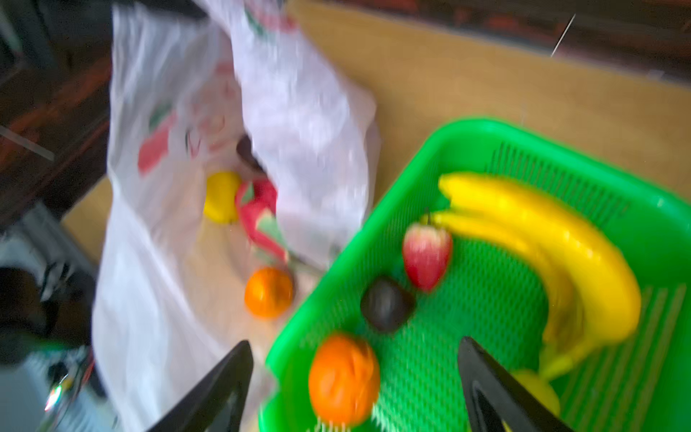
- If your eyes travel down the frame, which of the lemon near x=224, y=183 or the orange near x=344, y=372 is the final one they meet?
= the orange
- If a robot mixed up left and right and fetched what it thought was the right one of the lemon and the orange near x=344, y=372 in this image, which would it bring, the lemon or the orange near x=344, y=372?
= the lemon
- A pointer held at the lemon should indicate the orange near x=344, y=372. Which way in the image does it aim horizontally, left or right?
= right
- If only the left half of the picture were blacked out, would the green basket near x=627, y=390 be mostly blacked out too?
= no
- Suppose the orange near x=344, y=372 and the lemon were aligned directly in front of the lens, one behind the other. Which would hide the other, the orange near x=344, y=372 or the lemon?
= the orange
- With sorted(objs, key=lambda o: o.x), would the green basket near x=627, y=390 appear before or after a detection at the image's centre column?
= after
